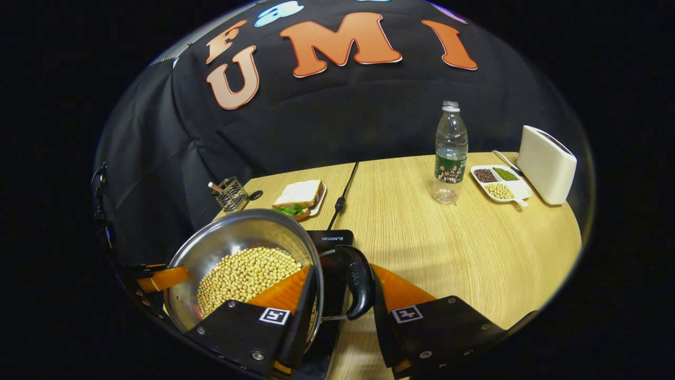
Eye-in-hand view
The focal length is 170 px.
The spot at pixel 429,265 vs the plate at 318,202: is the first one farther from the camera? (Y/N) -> N.
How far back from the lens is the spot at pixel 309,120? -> 54.0 centimeters.
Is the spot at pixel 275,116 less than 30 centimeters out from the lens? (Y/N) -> N.
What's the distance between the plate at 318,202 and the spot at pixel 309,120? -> 35.5 centimeters.
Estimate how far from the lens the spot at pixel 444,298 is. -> 6.4 centimeters.
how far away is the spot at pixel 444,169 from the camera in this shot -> 26.5 centimeters.
